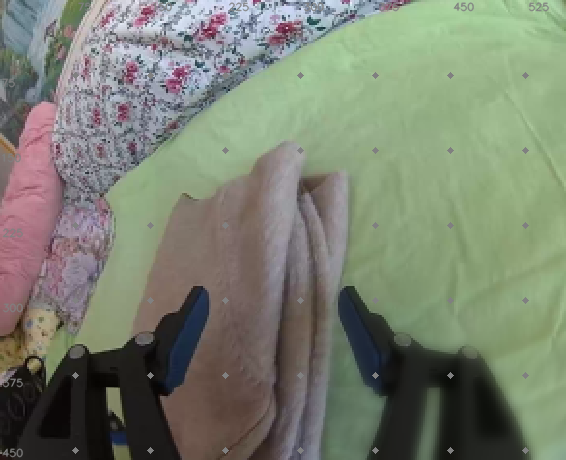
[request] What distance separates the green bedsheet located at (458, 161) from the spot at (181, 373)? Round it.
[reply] 19 cm
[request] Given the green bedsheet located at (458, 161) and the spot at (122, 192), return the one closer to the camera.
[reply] the green bedsheet located at (458, 161)
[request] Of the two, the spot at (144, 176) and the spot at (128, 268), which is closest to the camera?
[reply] the spot at (128, 268)
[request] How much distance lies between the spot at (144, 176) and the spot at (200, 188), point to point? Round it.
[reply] 23 cm
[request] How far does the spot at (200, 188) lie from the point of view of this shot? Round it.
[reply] 39 cm
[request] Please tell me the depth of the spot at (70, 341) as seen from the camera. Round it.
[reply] 51 cm
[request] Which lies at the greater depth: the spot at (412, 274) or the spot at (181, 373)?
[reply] the spot at (412, 274)
